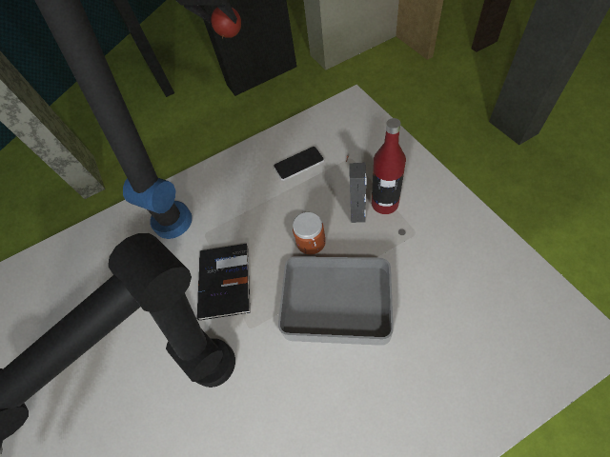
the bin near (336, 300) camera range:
92.9 cm
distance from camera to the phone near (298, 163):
116.4 cm
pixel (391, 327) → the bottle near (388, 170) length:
35.8 cm
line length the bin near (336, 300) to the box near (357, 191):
27.2 cm
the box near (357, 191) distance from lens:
91.7 cm
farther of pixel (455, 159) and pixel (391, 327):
pixel (455, 159)
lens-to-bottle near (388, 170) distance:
88.3 cm
